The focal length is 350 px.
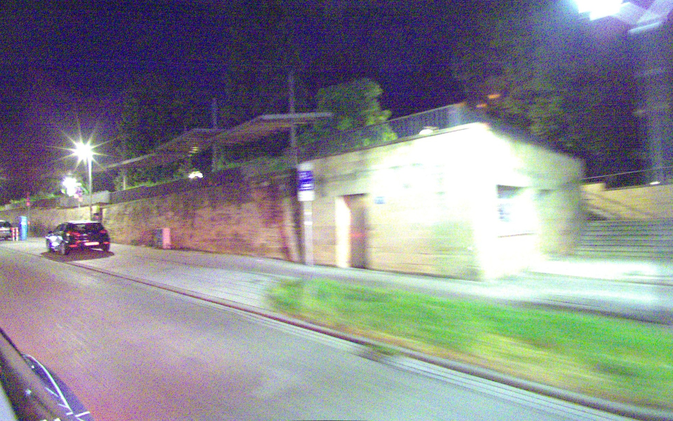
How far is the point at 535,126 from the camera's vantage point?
18.9 meters

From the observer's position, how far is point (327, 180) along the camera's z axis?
36.0ft

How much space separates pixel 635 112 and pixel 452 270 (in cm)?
1810

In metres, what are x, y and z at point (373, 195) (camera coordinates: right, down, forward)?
(1.18, -0.39, 9.89)

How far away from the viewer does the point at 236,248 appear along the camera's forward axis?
13892 mm

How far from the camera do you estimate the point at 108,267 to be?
1150 centimetres

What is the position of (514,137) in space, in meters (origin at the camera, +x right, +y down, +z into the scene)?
(5.06, -1.92, 9.67)

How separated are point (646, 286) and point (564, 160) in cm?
645

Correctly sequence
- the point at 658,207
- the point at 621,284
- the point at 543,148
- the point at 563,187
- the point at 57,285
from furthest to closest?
the point at 658,207
the point at 563,187
the point at 543,148
the point at 57,285
the point at 621,284

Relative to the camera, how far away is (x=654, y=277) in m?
7.41

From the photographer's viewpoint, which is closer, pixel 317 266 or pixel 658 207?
pixel 317 266

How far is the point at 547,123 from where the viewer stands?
1859 cm

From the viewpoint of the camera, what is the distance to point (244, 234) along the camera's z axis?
1371 cm

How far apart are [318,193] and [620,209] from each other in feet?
48.7

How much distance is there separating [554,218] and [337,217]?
280 inches

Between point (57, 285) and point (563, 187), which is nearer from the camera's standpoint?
point (57, 285)

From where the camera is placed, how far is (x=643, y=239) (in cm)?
1110

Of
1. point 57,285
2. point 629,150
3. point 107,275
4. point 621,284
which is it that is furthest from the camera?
point 629,150

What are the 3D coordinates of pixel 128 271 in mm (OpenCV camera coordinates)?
(-5995, 1794, 10352)

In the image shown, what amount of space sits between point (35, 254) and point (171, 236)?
248 inches

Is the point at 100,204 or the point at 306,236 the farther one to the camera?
the point at 100,204

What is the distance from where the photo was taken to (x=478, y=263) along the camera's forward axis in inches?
315

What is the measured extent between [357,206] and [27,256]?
52.0 feet
